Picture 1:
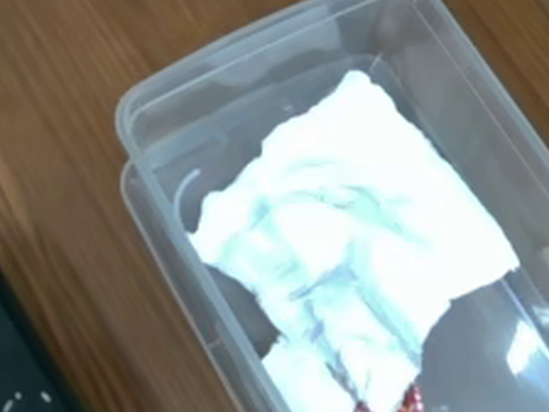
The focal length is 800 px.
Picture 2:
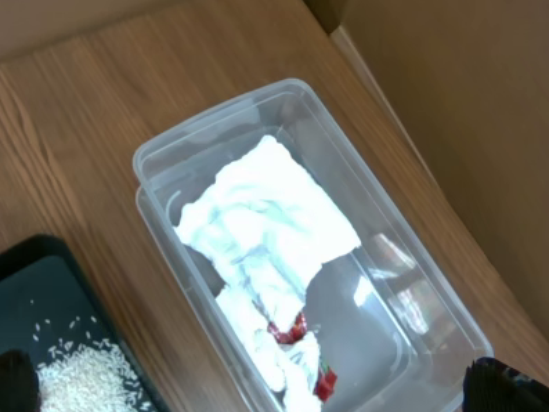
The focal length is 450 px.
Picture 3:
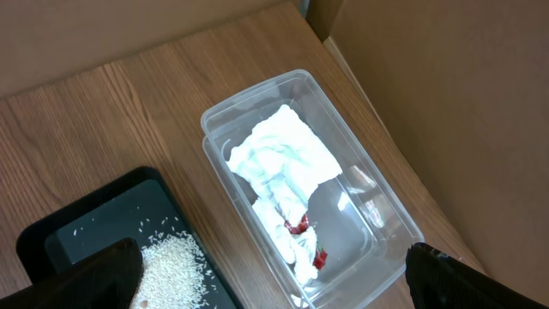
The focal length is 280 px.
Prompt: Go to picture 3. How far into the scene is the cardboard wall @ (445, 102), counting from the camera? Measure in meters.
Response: 0.433 m

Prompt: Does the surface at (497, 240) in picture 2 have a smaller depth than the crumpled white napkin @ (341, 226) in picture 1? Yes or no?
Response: No

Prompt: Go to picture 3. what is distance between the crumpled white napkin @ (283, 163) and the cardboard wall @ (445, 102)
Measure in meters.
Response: 0.271 m

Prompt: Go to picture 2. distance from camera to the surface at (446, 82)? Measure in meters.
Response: 0.511 m

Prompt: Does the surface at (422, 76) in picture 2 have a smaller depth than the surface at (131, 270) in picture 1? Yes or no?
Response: No

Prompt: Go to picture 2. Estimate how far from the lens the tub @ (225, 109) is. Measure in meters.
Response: 0.419 m

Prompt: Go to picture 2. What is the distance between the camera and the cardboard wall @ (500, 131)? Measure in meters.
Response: 0.473 m

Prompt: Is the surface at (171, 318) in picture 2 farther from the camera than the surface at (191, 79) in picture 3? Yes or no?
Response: No

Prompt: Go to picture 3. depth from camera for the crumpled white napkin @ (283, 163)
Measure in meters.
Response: 0.444 m

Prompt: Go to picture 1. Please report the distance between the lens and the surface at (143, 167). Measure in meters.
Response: 0.428 m

